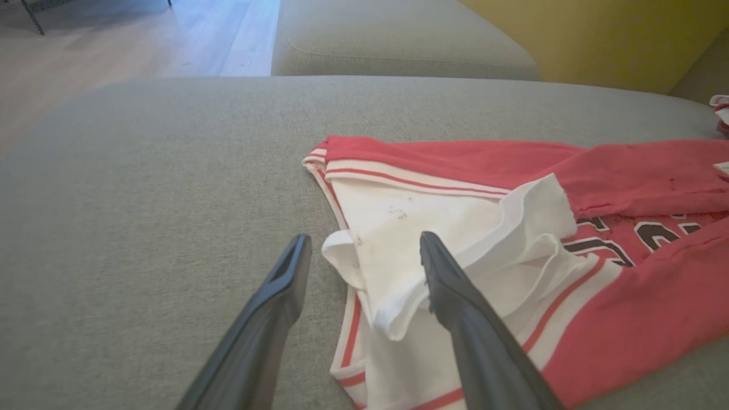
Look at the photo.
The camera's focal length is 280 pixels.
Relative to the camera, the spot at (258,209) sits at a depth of 175 mm.
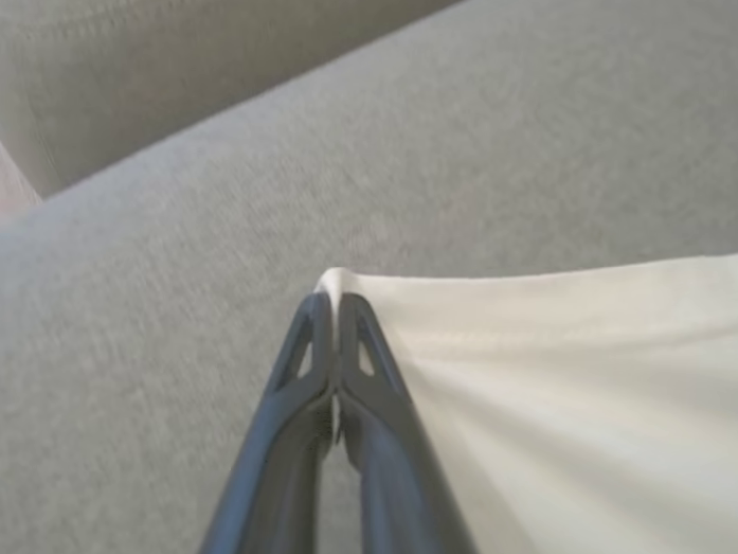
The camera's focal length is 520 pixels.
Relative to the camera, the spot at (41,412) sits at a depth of 128 mm.
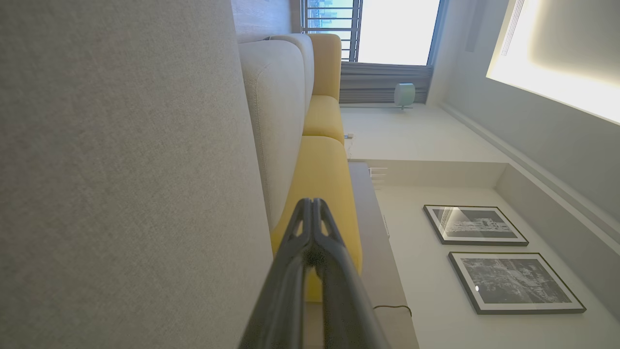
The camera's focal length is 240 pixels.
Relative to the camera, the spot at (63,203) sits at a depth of 114 mm.
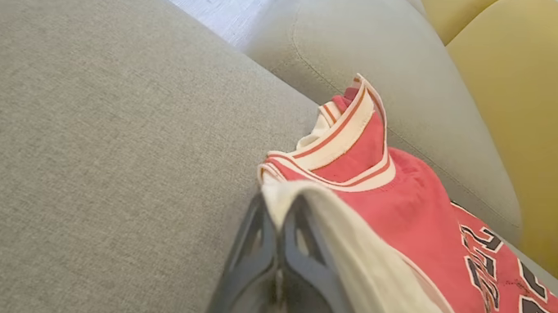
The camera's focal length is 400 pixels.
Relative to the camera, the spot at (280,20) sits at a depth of 680 mm.
